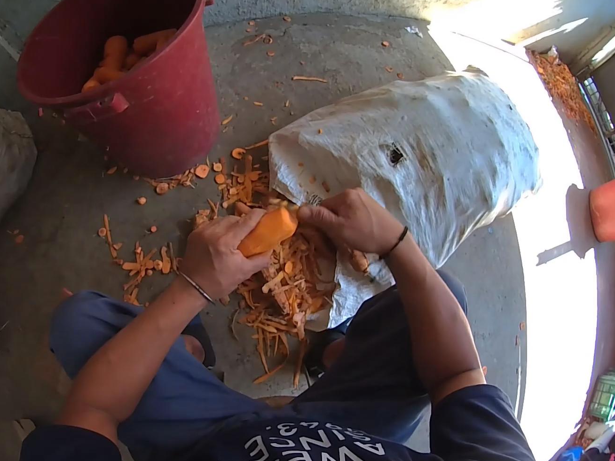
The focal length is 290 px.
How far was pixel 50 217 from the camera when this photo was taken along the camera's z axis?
2.294 ft

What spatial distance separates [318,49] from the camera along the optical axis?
38.60 inches

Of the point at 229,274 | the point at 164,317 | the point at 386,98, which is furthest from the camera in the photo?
the point at 386,98

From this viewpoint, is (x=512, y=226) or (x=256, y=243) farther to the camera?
(x=512, y=226)

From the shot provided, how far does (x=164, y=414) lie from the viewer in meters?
0.32

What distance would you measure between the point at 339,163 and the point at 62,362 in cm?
72.4

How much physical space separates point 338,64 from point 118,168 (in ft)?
2.88

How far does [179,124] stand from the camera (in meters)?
0.58

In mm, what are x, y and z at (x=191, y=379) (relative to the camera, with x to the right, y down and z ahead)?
(-175, 238, 386)

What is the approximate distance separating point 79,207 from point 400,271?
3.130 ft

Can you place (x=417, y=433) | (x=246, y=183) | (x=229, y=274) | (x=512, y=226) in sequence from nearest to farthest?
(x=229, y=274), (x=417, y=433), (x=246, y=183), (x=512, y=226)

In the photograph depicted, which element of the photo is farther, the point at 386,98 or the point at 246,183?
the point at 246,183

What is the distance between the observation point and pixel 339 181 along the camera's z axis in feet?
2.50

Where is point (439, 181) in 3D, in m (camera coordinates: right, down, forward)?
(0.338, -0.123, 0.669)

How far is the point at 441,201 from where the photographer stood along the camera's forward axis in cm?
68.0

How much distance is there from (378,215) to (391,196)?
14.03 inches

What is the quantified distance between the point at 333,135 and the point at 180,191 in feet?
1.56

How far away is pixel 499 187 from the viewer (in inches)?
25.63

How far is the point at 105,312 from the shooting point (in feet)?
1.01

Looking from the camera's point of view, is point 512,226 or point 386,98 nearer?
point 386,98

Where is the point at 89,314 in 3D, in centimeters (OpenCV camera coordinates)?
(-28.3, 11.2, 29.0)

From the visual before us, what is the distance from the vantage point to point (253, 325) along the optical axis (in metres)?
0.78

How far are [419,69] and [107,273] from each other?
1.47m
